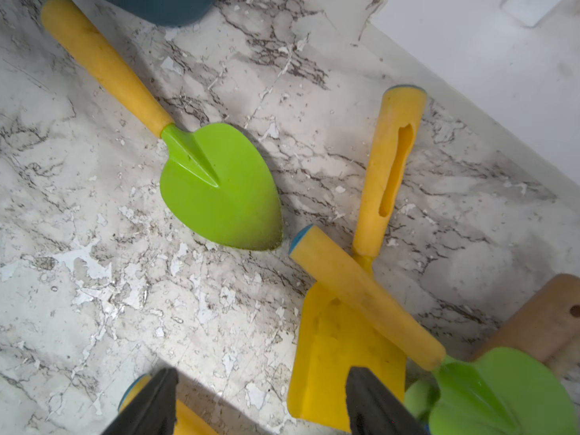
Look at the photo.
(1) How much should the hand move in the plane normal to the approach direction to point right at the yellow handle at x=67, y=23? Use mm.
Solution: left: 124 mm, up: 125 mm
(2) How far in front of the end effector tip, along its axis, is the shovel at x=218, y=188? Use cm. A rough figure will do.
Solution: approx. 12 cm
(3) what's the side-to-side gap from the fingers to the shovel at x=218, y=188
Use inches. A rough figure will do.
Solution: left: 1 in
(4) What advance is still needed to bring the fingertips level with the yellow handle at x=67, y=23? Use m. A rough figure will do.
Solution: approx. 0.15 m
